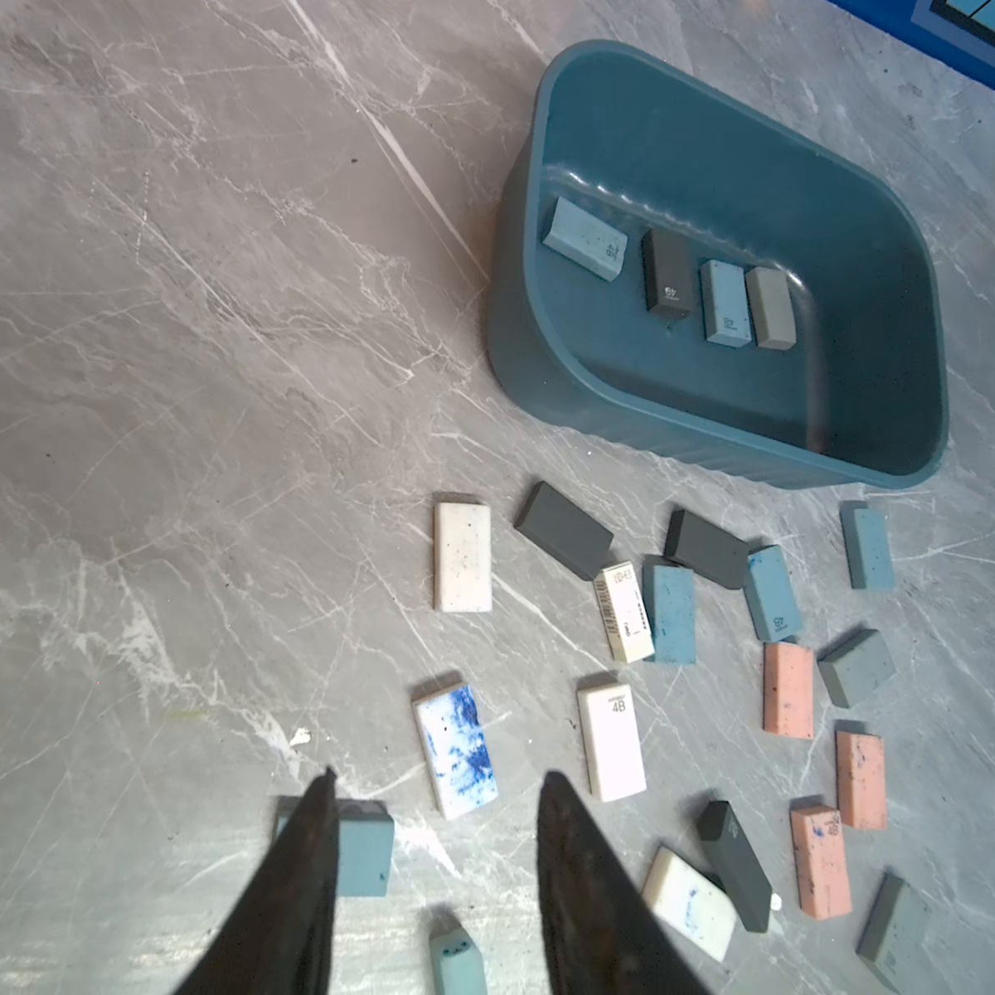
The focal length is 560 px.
- Which direction, right or left as seen in the image, should the blue-grey eraser at pixel x=861, y=520 be nudged to get it farther from the plain blue eraser at pixel x=667, y=582?
- right
- If you ran np.flipud on the photo, which side would the plain blue eraser at pixel x=667, y=582 appear on, right or left?
- right
